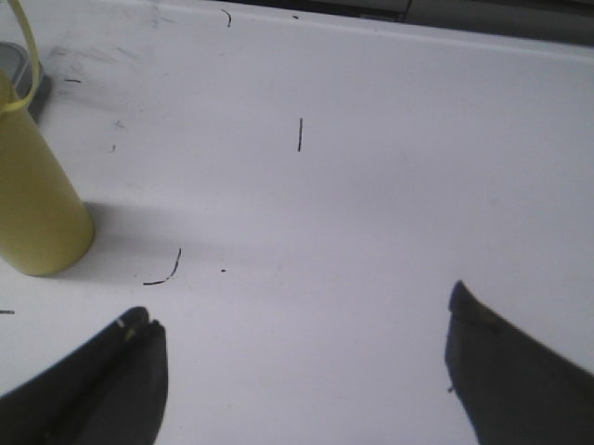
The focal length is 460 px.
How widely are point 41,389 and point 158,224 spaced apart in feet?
0.946

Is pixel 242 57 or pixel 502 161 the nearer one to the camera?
pixel 502 161

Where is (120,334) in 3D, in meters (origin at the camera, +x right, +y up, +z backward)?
(-0.036, -0.026, -0.096)

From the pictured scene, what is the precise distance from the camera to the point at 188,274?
0.339 meters

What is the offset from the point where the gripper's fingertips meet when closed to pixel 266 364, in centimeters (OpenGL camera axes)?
(-2.2, -7.3, -19.6)

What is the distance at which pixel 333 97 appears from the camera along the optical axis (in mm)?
444

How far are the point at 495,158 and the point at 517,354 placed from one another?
380mm

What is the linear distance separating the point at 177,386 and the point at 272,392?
0.204ft

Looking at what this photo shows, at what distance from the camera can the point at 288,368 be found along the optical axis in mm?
313

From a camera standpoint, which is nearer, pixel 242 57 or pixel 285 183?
pixel 285 183

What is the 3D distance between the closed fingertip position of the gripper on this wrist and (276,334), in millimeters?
215

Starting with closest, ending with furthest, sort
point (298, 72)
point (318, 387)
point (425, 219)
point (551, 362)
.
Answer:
point (551, 362) → point (318, 387) → point (425, 219) → point (298, 72)

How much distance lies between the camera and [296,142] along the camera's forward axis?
0.412m

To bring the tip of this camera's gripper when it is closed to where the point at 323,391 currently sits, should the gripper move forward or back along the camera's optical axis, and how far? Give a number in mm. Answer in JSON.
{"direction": "forward", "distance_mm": 192}

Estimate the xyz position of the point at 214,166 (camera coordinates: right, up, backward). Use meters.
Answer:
(-0.068, 0.039, -0.389)

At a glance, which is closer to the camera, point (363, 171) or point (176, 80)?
point (363, 171)

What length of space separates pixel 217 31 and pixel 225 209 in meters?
0.212

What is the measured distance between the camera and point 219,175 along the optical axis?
385 mm

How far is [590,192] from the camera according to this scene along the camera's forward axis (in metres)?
0.420

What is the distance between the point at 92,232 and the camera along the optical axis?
13.55 inches

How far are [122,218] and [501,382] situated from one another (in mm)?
321

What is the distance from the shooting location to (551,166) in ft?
1.410

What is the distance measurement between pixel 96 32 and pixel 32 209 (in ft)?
0.843

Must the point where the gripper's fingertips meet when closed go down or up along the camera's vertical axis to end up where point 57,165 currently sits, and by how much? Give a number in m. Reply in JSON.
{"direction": "up", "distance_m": 0.061}

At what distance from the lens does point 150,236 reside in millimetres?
352

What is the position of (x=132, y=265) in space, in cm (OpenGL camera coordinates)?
(-12.0, -4.0, -33.9)

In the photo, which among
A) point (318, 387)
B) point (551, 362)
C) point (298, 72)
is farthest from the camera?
point (298, 72)
